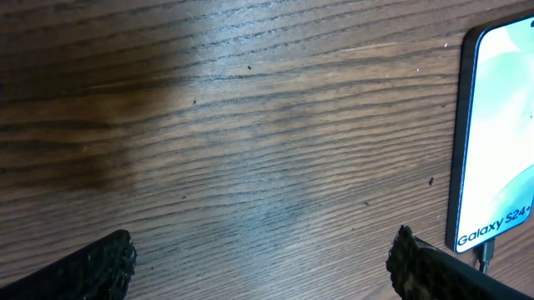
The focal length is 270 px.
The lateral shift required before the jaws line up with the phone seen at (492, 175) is 6 inches to the right.
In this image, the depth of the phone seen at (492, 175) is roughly 7 inches.
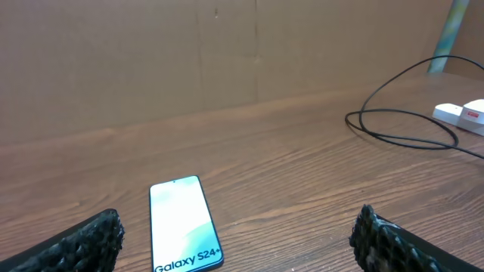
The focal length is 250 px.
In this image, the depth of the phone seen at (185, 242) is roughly 11 inches.
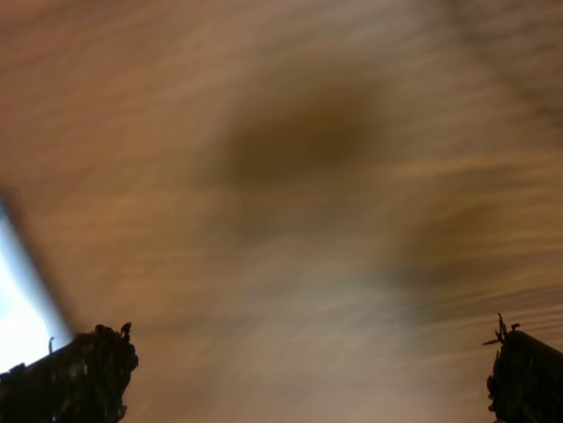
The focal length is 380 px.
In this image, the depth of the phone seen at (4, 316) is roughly 8 inches.
